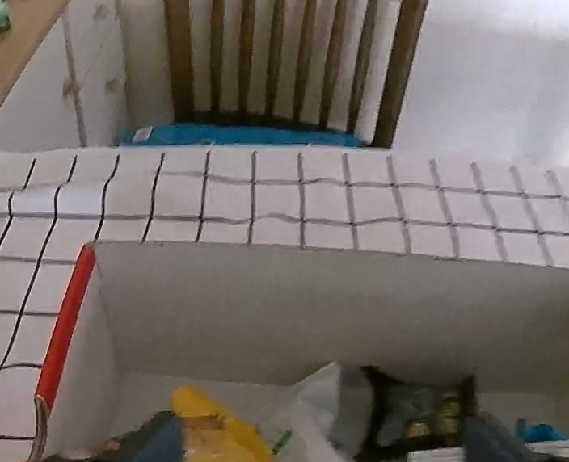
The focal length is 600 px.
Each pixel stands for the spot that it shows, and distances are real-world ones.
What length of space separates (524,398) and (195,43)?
873 mm

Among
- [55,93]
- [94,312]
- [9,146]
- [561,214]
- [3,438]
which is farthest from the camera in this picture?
[55,93]

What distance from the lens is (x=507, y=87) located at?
3.678 ft

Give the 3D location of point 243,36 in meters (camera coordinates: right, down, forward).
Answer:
(-0.073, -0.338, 1.018)

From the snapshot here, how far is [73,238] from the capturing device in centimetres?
40.9

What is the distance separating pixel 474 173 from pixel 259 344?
271 millimetres

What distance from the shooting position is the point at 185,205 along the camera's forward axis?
43.3 cm

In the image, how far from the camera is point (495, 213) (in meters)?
0.451

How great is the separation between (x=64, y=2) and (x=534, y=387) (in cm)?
67.1

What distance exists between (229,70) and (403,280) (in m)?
0.856

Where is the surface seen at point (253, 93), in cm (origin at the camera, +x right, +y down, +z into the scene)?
(-5.8, -25.0, 108.3)

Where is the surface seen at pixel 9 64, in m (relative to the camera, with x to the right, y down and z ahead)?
(-0.280, -0.173, 0.556)

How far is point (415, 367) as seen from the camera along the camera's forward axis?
314mm

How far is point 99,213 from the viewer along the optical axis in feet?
1.394

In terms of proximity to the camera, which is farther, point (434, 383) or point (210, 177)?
point (210, 177)

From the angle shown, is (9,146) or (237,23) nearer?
(9,146)

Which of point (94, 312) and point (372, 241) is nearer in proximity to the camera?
point (94, 312)

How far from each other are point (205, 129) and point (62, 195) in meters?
0.629

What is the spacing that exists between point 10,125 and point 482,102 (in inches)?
35.57

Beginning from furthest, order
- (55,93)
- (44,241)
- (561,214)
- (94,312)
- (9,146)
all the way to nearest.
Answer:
(55,93)
(9,146)
(561,214)
(44,241)
(94,312)

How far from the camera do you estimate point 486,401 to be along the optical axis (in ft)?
1.062

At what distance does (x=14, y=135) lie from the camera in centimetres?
54.9

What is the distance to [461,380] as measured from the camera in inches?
12.59
